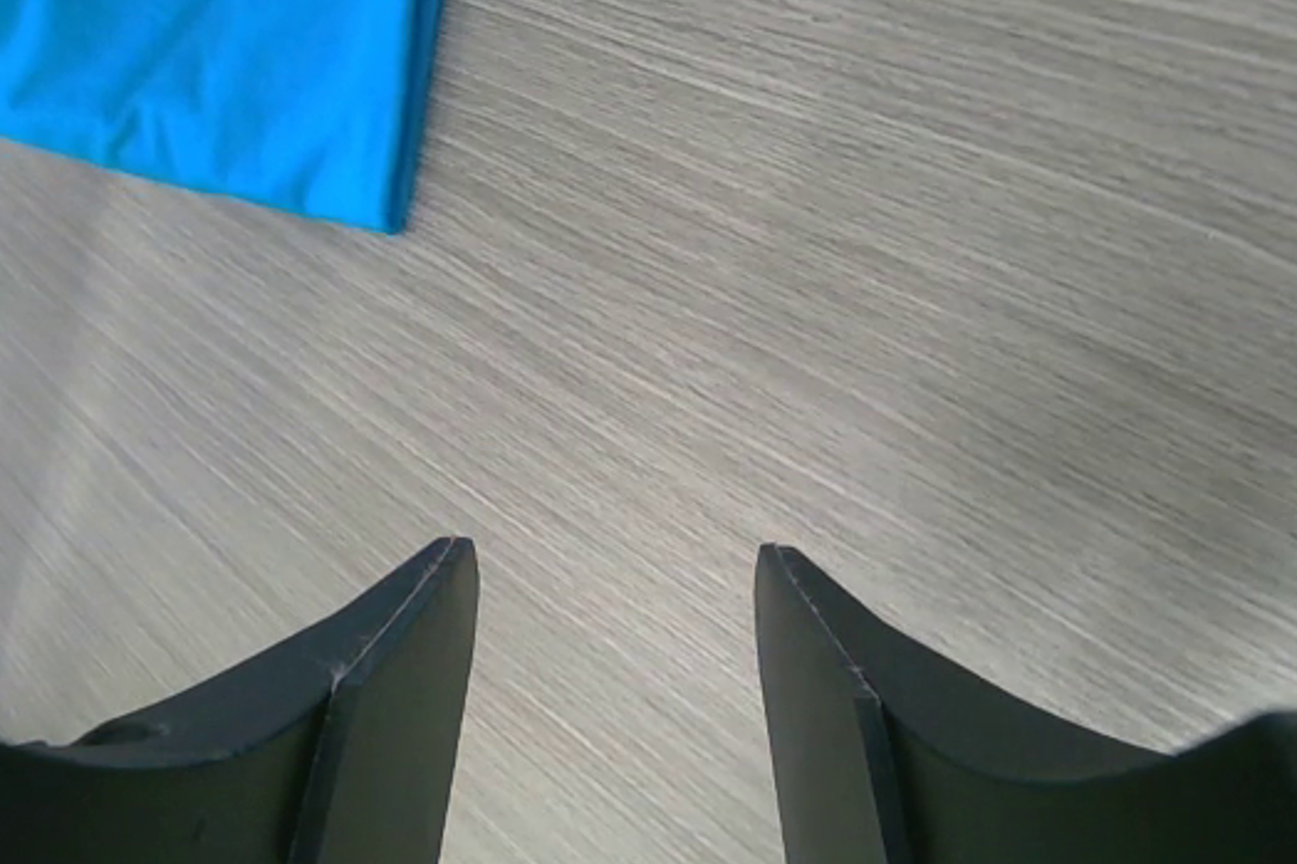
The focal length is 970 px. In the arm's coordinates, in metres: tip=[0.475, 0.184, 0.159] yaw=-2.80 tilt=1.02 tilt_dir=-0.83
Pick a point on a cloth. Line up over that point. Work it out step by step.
Cloth: at (219, 28)
Where the gripper would land: (890, 527)
Error right in the picture ≈ -0.235 m
Error up in the picture ≈ 0.180 m
Picture right, in the arm's axes = (cos(yaw), sin(yaw)) = (cos(-2.80), sin(-2.80)) = (-0.942, -0.335)
Picture up, in the arm's axes = (-sin(yaw), cos(yaw)) = (0.335, -0.942)
Move = error right × picture right + error up × picture up = -0.235 × (-0.942, -0.335) + 0.180 × (0.335, -0.942) = (0.282, -0.091) m
Goal = tip + move = (0.475, 0.184) + (0.282, -0.091) = (0.757, 0.093) m
Length of the move = √(0.282² + (-0.091)²) = 0.296 m
Lined up before moving (within 0.02 m)? 0.296 ≥ 0.02, so no
